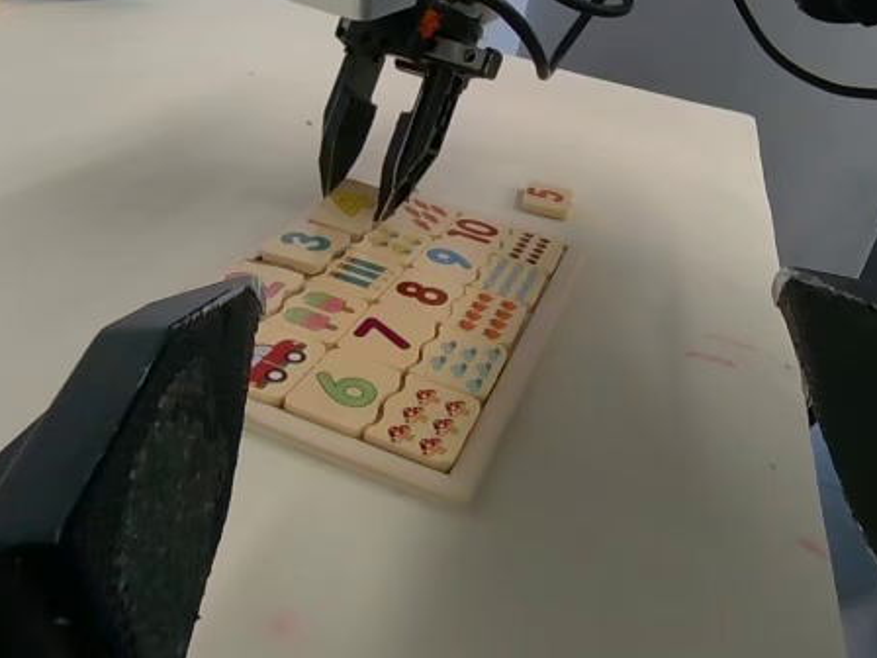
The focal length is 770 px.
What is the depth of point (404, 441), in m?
0.232
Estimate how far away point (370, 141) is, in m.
0.480
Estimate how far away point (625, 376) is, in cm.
29.1
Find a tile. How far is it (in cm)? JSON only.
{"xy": [343, 390], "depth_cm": 24.8}
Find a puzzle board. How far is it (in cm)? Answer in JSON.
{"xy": [404, 331], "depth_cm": 28.5}
